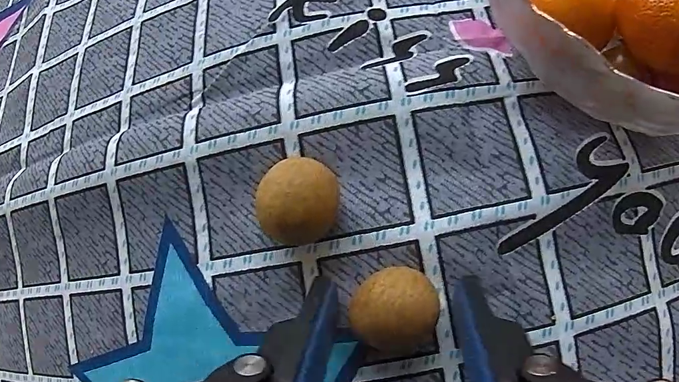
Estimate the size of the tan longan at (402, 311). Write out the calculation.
True span ~ 2.5 cm
Endpoints: (350, 297), (437, 321)
Span in the image = sqrt((437 - 350)**2 + (321 - 297)**2) = 90 px
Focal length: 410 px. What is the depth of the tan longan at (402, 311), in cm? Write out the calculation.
Depth = focal length * true span / span in the image = 410 * 2.5 / 90 = 11.4 cm
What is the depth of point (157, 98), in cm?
14.8
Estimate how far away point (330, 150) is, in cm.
13.6
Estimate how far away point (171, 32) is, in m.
0.157
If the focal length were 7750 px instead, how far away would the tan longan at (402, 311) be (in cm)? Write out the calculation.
Depth = focal length * true span / span in the image = 7750 * 2.5 / 90 = 215.3 cm
